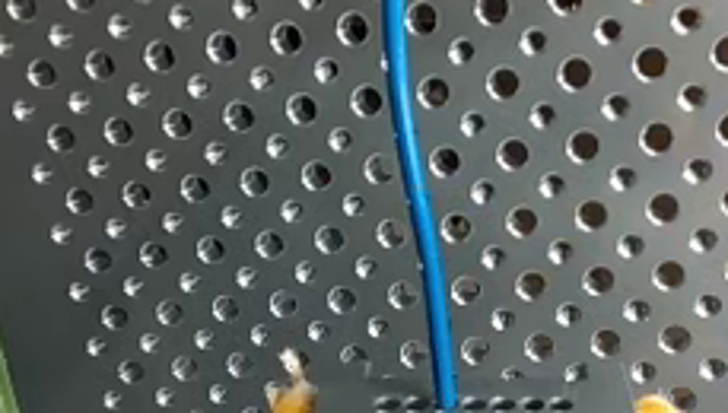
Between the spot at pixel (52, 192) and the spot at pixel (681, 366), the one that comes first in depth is the spot at pixel (681, 366).
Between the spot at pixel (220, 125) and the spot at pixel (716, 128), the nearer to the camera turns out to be the spot at pixel (716, 128).
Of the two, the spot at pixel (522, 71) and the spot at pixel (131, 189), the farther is the spot at pixel (131, 189).
